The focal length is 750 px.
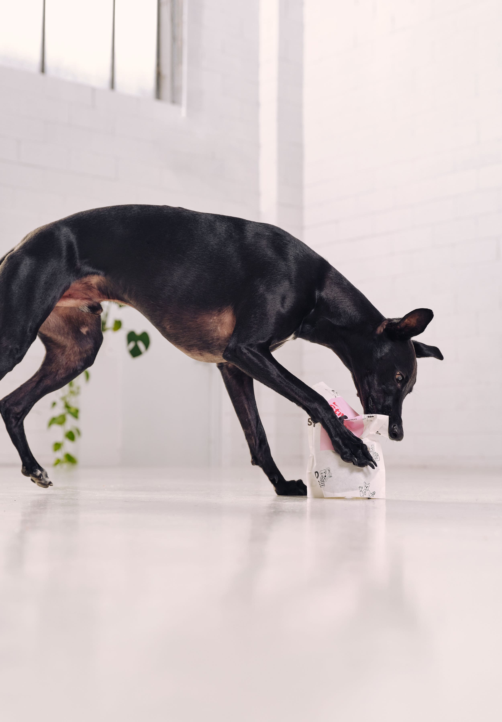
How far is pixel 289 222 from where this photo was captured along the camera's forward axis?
8.68 metres

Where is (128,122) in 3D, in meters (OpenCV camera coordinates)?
(-1.29, -2.51, 7.86)

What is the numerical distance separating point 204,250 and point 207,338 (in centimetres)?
31

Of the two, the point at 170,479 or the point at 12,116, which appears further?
the point at 12,116

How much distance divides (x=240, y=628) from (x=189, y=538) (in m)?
0.65

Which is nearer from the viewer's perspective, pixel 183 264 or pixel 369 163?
pixel 183 264

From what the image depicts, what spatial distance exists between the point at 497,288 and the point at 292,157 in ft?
9.99

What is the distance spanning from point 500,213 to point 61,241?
17.8 ft

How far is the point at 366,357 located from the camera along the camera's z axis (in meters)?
2.66

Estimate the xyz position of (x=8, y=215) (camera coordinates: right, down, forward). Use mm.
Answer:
(-2320, -1391, 7160)

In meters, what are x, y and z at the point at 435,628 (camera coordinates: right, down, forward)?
(0.18, 0.27, 0.75)

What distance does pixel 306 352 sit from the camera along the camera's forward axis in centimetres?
870

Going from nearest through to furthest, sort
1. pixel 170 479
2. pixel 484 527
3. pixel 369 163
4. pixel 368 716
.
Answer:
pixel 368 716 < pixel 484 527 < pixel 170 479 < pixel 369 163

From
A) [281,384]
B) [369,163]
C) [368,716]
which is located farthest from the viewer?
[369,163]

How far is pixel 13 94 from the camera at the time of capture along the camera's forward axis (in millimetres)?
7191

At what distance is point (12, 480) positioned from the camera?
4.09m

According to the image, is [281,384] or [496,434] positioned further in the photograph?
[496,434]

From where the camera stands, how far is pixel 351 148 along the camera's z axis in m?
8.30

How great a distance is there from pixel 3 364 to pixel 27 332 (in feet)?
0.43

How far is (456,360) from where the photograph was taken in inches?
283

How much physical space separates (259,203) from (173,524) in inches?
293

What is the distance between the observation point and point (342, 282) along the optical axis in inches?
109

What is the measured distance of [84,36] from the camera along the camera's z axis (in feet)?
25.1
